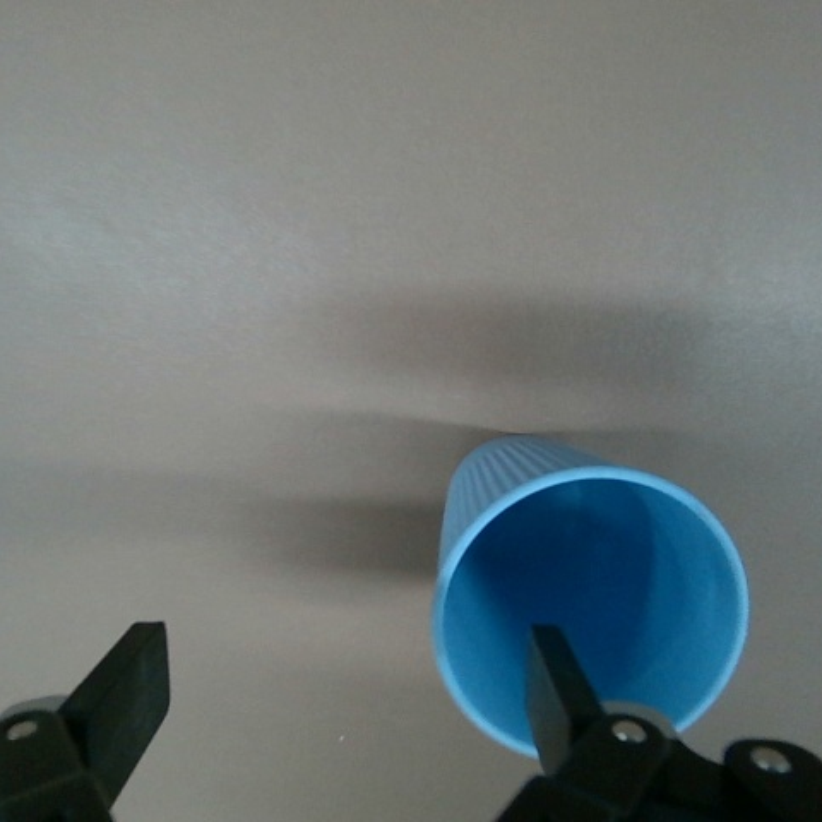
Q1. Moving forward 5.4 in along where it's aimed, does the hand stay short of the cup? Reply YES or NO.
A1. NO

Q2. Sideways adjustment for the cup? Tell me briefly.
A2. Looks like 3.3 in right.

